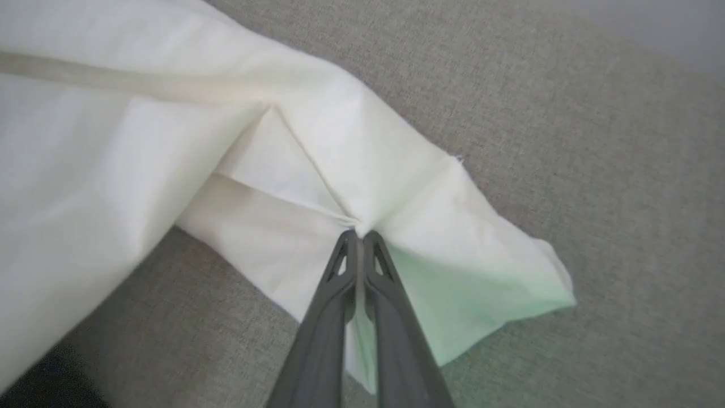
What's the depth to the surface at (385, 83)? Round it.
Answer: 13 cm
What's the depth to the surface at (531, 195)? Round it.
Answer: 12 cm
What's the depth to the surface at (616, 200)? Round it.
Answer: 12 cm
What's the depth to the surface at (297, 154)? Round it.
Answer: 12 cm
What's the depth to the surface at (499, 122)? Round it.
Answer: 13 cm
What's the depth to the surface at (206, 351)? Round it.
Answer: 11 cm
